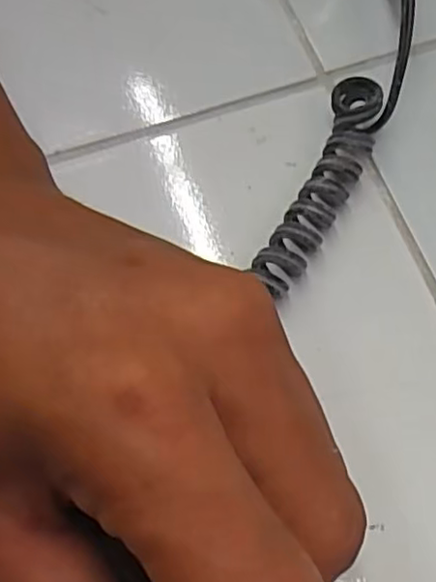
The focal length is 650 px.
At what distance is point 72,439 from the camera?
111 millimetres

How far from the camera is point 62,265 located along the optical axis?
13.6cm

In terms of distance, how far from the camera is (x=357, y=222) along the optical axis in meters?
0.215

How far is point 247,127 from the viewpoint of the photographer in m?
0.231

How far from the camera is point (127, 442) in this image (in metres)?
0.108

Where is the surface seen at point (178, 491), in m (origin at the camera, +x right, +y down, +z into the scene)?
(-0.006, 0.033, 0.107)

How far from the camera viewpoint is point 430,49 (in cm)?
24.1

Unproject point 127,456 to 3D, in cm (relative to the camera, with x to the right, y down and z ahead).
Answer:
(-1.4, 2.7, 10.8)

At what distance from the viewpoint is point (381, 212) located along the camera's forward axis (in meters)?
0.215

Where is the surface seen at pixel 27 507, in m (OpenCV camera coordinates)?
(-0.037, 0.044, 0.139)

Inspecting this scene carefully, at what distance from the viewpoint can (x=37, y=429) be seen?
115mm

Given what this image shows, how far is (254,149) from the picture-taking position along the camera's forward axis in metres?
0.230
